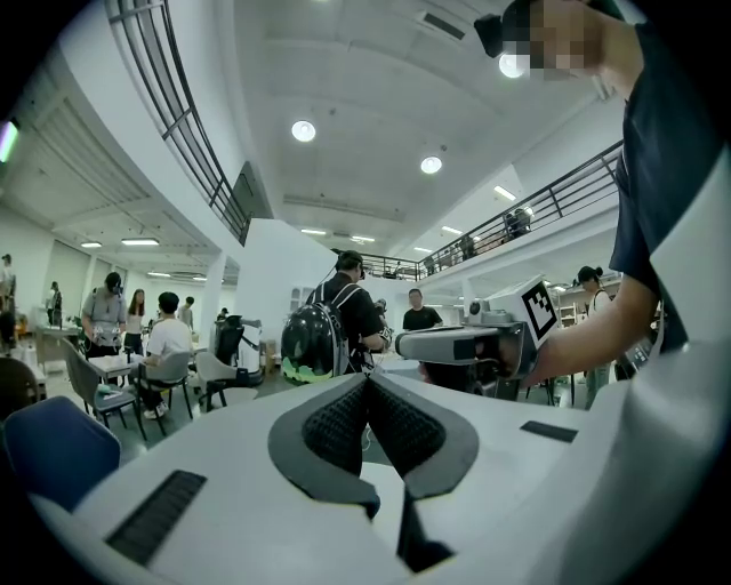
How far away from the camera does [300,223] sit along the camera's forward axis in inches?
348.29

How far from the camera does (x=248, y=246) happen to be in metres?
4.081

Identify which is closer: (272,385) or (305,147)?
(272,385)

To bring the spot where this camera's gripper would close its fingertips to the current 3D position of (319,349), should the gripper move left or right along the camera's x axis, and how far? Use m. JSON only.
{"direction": "left", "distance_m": 0.231}

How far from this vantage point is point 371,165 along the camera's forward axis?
5.225m

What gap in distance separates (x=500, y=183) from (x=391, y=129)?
4.265 meters

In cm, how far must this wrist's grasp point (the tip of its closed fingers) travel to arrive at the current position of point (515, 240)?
480.6

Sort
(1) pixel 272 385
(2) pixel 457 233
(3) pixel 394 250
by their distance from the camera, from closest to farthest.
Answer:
1. (1) pixel 272 385
2. (2) pixel 457 233
3. (3) pixel 394 250

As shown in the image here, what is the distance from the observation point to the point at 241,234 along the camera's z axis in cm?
408.2

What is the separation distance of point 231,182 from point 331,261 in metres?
3.333

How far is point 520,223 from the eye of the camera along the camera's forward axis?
11.536 ft

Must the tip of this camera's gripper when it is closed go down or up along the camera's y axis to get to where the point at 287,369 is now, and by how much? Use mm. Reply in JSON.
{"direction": "down", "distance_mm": 347}

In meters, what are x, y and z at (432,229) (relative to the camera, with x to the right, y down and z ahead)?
(3.251, -2.975, 8.205)

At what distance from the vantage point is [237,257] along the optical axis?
145.48 inches

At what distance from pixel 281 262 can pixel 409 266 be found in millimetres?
5583

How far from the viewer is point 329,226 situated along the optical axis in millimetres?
9204

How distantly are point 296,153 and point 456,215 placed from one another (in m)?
6.930

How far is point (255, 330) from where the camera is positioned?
2.775 meters

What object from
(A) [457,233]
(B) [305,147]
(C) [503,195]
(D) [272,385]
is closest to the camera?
(D) [272,385]

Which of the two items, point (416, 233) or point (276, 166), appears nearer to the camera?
point (276, 166)

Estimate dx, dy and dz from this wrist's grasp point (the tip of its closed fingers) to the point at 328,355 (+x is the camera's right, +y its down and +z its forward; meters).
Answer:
(-0.194, 0.268, 0.660)

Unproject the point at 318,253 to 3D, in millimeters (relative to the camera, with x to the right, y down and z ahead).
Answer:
(-1380, -961, 4623)

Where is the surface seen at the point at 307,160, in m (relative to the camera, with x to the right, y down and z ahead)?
(-2.067, -4.378, 4.976)

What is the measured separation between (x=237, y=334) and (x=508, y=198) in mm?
9157

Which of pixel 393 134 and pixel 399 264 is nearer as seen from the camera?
pixel 393 134

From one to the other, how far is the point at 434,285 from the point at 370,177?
470.6 centimetres

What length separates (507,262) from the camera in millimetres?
3522
